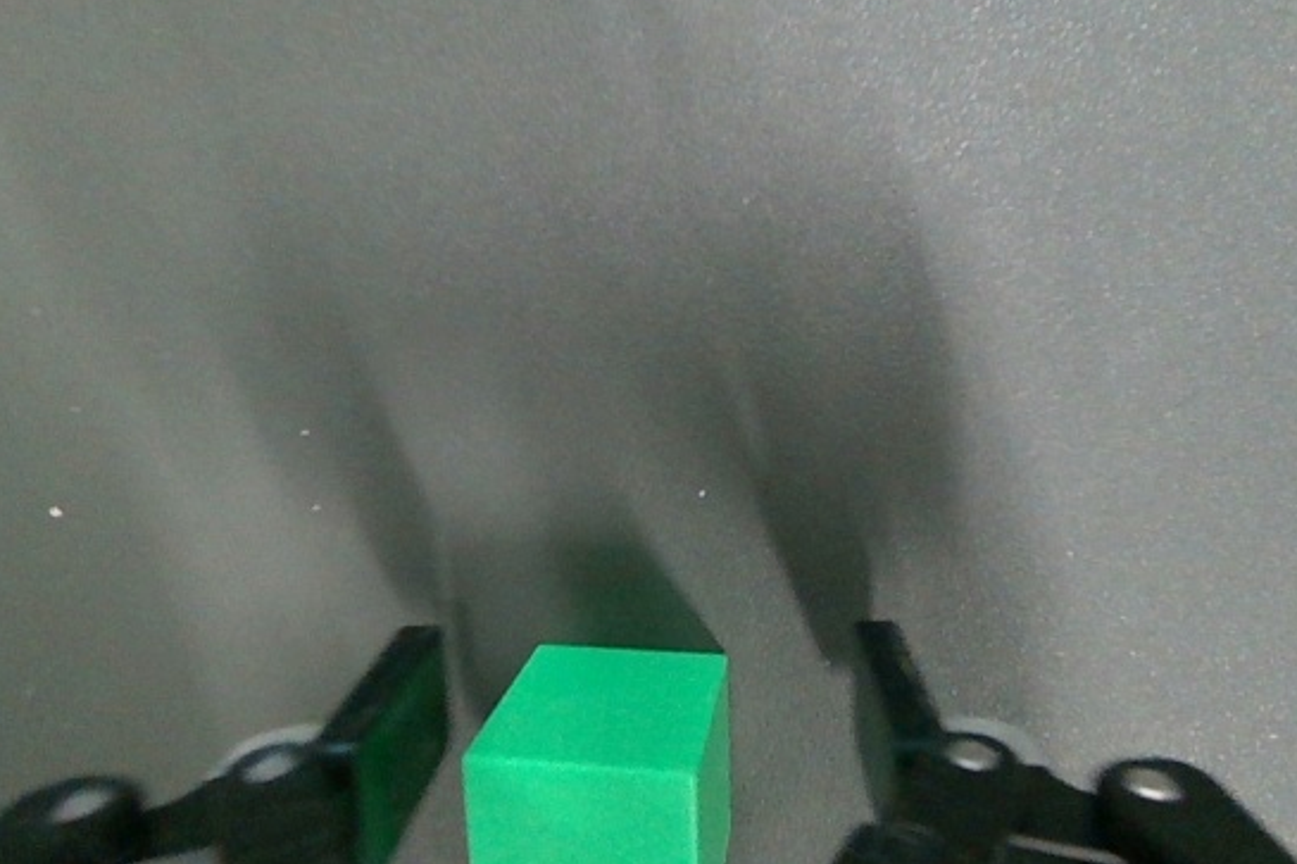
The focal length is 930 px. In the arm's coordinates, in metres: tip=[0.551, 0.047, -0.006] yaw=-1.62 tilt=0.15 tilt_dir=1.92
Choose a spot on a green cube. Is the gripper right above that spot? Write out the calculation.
Green cube: at (596, 791)
Where the gripper would land: (651, 701)
Gap right in the picture ≈ -0.001 m
Gap up in the picture ≈ 0.006 m, after correcting for the viewing angle (in raw pixels, the point is below the landing spot)
Picture right, in the arm's axes = (cos(yaw), sin(yaw)) = (cos(-1.62), sin(-1.62)) = (-0.049, -0.999)
Picture up, in the arm's axes = (-sin(yaw), cos(yaw)) = (0.999, -0.049)
Move = gap right × picture right + gap up × picture up = -0.001 × (-0.049, -0.999) + 0.006 × (0.999, -0.049) = (0.006, 0.001) m
New position = tip + move = (0.551, 0.047) + (0.006, 0.001) = (0.557, 0.048) m
Length of the move = √(0.006² + 0.001²) = 0.006 m
Lined up (within 0.02 m)? 0.006 < 0.02, so yes
